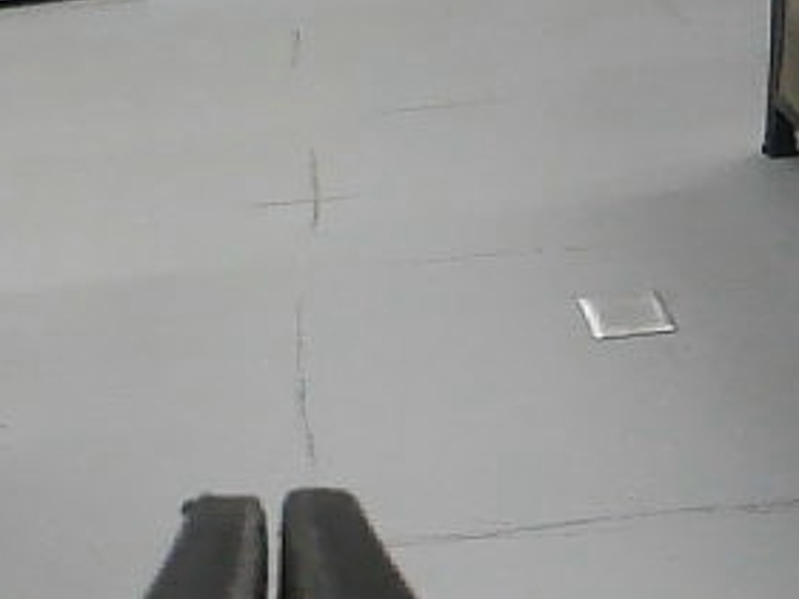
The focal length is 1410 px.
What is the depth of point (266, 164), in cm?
270.3
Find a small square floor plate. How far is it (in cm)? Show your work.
Position in the image: (614, 318)
Endpoints: (587, 319), (670, 312)
Size in pixels = √((670 − 587)² + (319 − 312)²) = 83 px
Actual size ≈ 11.7 cm
Depth = focal length × actual size ÷ size in pixels = 1410 × 11.7 ÷ 83 = 198.8 cm
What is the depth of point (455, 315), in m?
2.085
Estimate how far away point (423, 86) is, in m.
2.976
